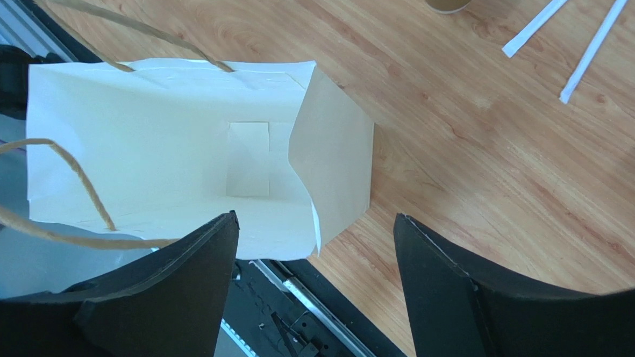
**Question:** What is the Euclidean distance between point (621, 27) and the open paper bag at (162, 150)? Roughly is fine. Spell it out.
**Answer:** fifty centimetres

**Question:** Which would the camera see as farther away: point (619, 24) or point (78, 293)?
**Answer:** point (619, 24)

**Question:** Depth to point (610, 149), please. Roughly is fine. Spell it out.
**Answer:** thirty-seven centimetres

